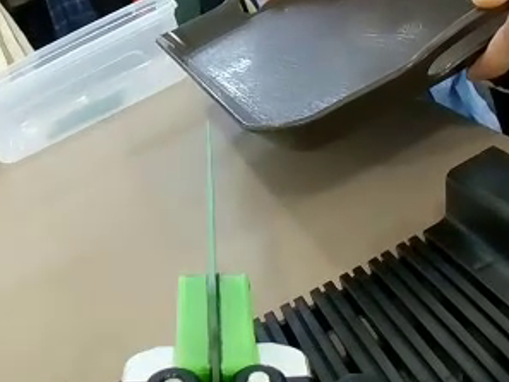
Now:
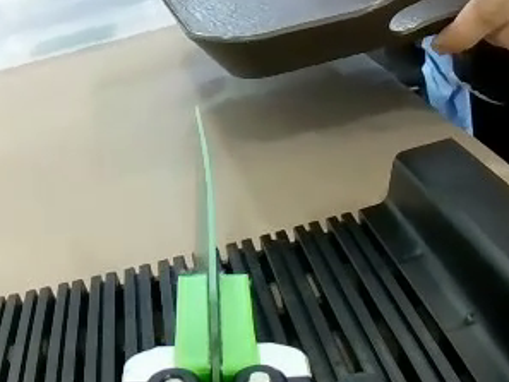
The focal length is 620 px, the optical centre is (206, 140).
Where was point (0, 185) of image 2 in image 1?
[62, 275]
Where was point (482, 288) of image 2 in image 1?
out of view
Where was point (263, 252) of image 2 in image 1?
[346, 290]
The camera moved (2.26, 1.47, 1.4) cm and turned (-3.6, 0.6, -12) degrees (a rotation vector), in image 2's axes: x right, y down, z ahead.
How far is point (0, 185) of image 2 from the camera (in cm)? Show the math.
In image 1: (62, 275)
Lens distortion: too large to triangulate
Depth by eye ~ 44.2 cm
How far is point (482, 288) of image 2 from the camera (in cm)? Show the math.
In image 1: out of view, so can't triangulate
Depth by eye ~ 19.4 cm
